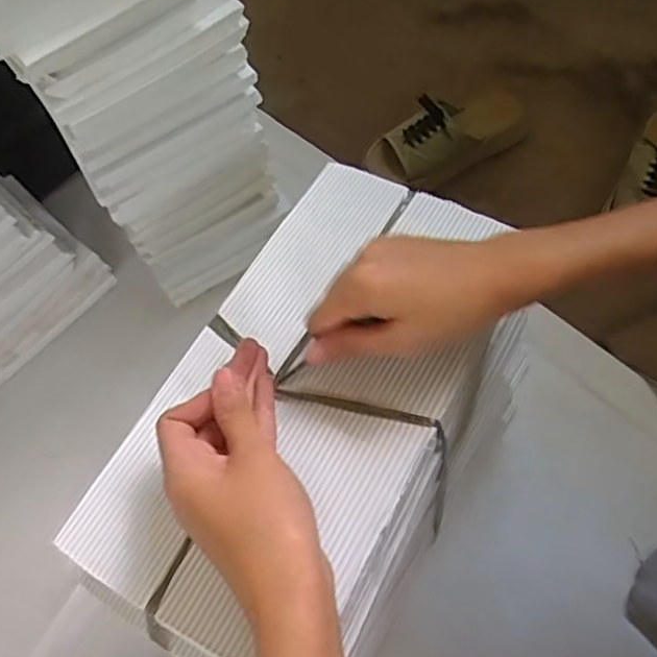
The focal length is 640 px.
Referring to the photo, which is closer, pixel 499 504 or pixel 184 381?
pixel 184 381

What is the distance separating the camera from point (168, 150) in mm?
558

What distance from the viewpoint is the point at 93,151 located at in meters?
0.505

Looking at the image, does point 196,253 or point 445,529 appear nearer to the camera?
point 445,529

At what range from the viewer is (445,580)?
0.581 meters

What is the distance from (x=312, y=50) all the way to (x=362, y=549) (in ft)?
2.814

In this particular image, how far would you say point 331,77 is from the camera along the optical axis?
1002 mm

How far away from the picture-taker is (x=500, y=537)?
588 mm

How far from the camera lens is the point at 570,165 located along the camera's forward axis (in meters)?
0.820

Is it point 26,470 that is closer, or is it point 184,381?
point 184,381

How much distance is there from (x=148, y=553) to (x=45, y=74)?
30.8cm

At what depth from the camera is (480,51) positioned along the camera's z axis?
3.096ft

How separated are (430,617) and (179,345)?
375 mm

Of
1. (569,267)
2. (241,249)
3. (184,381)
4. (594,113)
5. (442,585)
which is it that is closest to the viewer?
(569,267)

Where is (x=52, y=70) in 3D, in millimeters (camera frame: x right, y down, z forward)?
(-185, -174, 427)

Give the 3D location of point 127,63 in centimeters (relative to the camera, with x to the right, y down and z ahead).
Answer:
(-14.4, -19.1, 45.3)

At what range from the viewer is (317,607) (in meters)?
0.276

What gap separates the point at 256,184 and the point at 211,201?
1.98 inches

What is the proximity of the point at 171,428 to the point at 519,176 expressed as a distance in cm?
63.5

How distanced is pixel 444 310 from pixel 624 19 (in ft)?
2.906

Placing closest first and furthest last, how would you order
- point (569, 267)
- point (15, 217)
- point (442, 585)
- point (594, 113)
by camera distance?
point (569, 267), point (442, 585), point (15, 217), point (594, 113)

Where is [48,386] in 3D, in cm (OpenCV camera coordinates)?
(-29.6, 5.8, 72.6)

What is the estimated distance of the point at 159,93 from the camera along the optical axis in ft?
1.611
